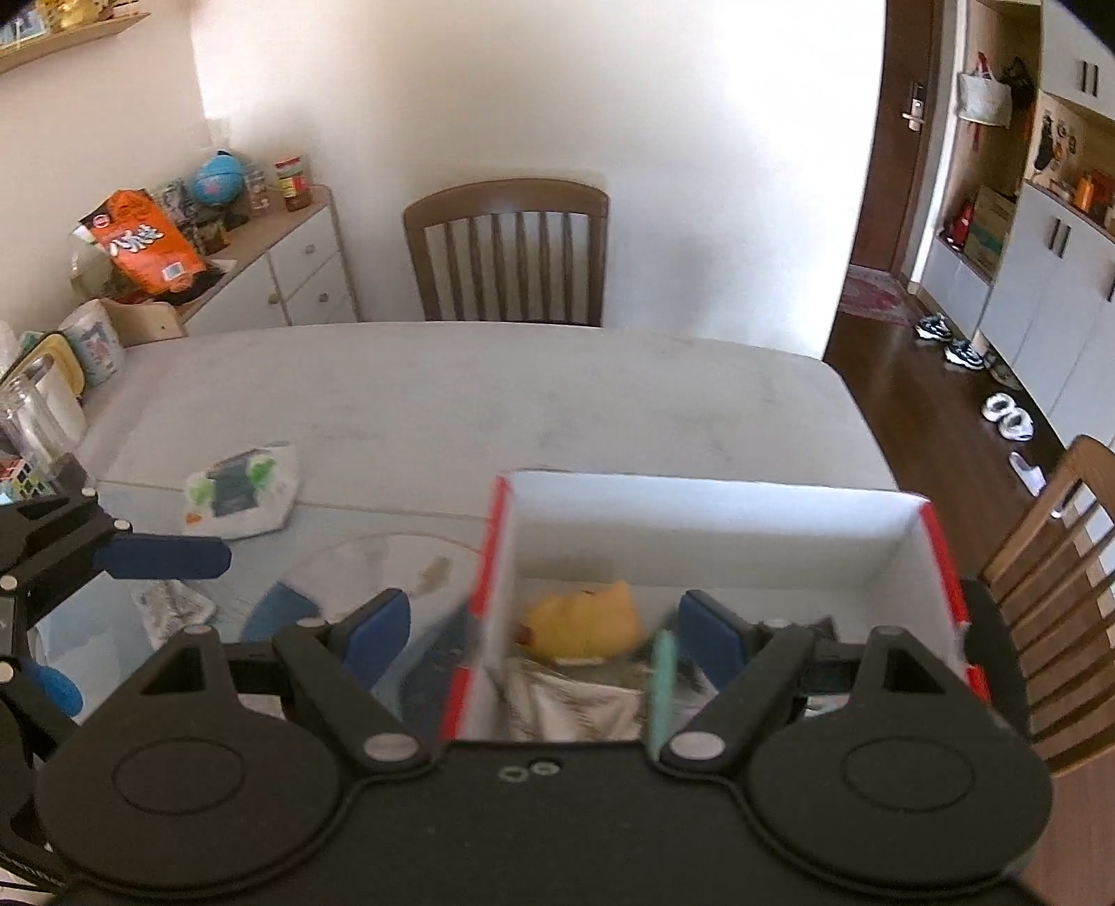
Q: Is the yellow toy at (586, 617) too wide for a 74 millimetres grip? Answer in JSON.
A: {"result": false}
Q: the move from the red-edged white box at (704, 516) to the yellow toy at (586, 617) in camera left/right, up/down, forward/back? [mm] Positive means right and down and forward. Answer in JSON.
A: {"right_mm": -73, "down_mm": 58, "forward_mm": -10}
